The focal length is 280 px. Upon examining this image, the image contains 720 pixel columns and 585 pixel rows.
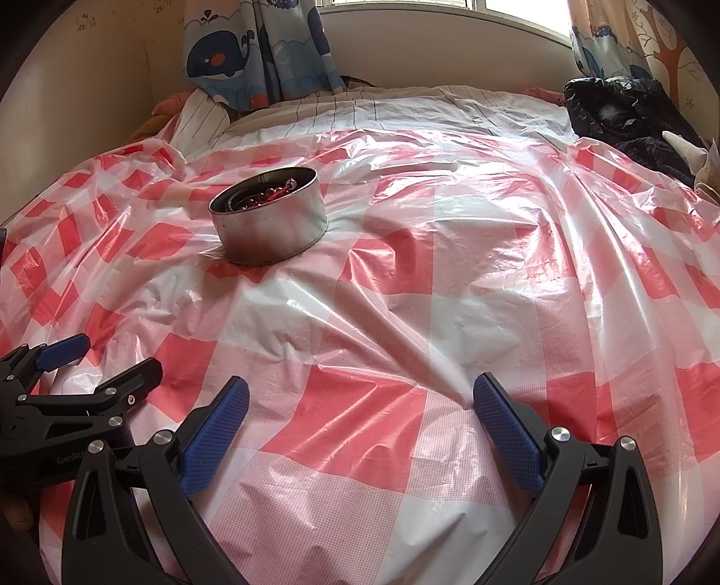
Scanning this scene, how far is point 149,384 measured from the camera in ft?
0.388

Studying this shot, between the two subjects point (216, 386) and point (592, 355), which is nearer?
point (592, 355)

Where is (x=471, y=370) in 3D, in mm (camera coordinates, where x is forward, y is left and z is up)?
(118, -51, -31)

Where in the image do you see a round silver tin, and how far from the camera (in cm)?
(270, 227), 19.0 cm

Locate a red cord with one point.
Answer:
(270,196)

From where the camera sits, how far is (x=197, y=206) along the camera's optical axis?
26.2cm

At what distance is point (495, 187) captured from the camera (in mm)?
217

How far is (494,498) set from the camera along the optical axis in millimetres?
72

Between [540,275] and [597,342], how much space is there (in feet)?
0.171

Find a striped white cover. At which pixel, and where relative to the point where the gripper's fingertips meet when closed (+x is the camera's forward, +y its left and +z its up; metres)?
(383, 108), offset (0.463, -0.055, 0.542)

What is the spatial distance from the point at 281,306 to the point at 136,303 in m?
0.137

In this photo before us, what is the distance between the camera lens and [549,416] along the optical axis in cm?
8.8

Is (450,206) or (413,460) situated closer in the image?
(413,460)

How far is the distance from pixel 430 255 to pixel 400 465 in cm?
12.3

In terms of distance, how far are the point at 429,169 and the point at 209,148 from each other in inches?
25.33

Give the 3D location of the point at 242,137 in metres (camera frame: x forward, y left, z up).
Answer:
(0.615, 0.329, 0.458)

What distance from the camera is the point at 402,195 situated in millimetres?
235

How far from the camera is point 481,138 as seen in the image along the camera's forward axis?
1.237 ft

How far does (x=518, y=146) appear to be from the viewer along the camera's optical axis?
0.334 metres

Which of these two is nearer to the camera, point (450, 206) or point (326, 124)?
point (450, 206)
